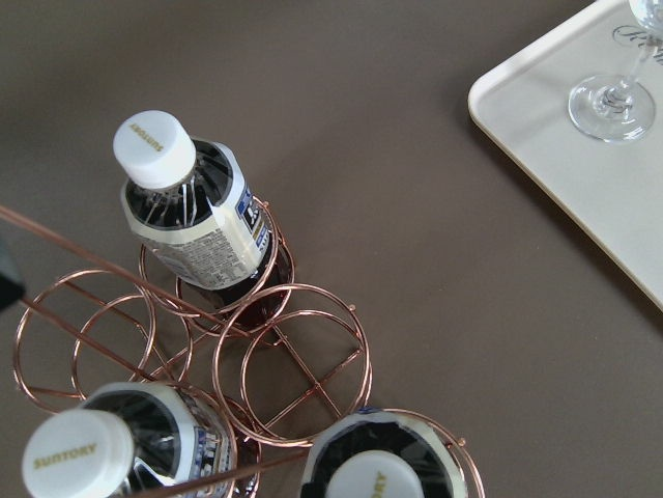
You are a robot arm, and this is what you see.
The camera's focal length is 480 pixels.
A string stretched from the spot at (62, 175) to the spot at (275, 34) would measure 25 cm.
With the spot at (252, 247) set to zero depth, the spot at (25, 101) sits at 25 cm.
In camera coordinates, the spot at (62, 175) has a depth of 47 cm.
